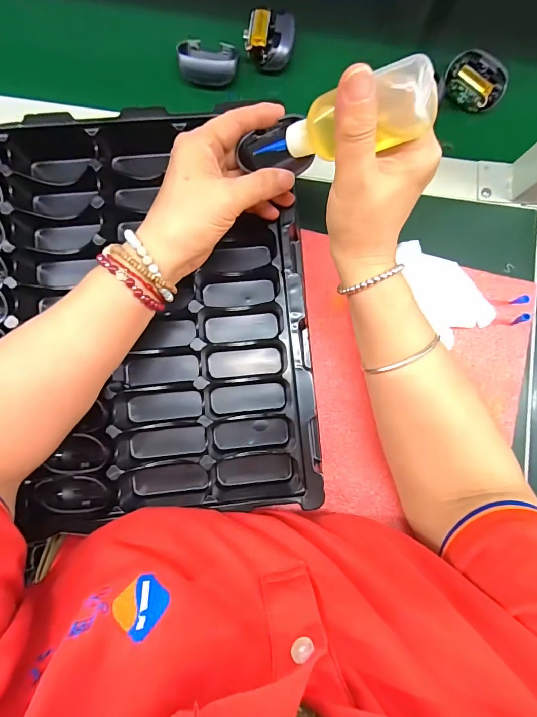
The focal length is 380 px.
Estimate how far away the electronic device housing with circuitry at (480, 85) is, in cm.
35.5
